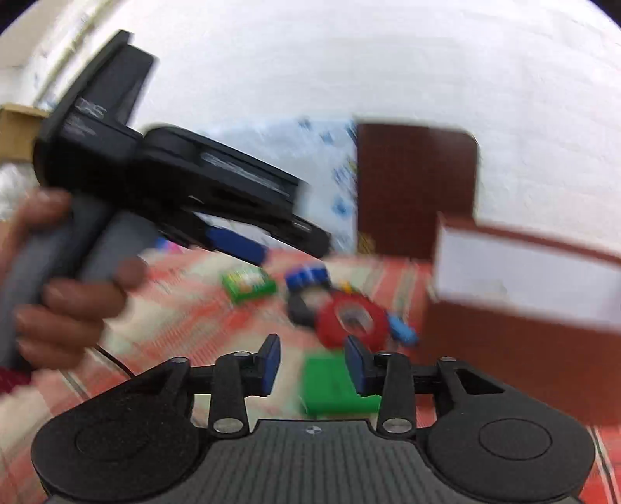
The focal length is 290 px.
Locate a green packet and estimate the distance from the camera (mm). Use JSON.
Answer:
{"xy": [248, 285], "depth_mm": 357}

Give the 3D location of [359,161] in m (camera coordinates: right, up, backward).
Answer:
(0.074, 0.188, -0.457)

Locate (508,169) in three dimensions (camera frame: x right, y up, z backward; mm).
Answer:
(329, 176, -388)

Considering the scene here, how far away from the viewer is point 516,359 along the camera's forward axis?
144mm

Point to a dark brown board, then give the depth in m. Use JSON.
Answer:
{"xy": [415, 186], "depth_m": 0.439}

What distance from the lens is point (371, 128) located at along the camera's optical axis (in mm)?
431

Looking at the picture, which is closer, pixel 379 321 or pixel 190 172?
pixel 190 172

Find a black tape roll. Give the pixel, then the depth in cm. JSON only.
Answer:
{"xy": [303, 306], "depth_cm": 32.9}

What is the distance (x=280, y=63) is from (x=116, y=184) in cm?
50.7

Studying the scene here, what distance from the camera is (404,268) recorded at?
43.7 centimetres

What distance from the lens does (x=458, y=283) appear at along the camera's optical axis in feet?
1.03

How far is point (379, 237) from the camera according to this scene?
49.0 cm

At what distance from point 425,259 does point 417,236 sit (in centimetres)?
4.3

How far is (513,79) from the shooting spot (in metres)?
0.32

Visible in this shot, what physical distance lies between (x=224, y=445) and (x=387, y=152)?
0.47m

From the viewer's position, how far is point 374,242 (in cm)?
49.6

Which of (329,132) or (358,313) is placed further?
(329,132)

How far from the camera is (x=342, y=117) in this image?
0.46m

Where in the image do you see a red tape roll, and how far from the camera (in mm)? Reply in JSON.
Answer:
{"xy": [351, 319], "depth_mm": 285}

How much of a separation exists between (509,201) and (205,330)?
50.8 centimetres

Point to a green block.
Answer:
(333, 385)

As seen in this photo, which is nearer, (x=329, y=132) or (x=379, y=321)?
(x=379, y=321)

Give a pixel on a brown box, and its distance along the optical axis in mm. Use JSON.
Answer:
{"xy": [504, 337], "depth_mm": 143}
